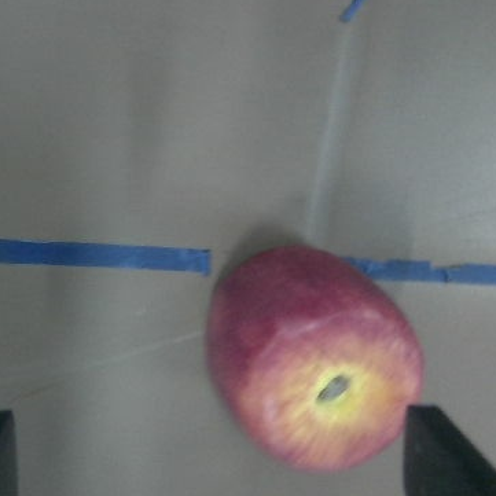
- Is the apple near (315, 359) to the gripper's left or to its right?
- right
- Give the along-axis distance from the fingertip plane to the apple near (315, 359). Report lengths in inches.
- 1.7 inches
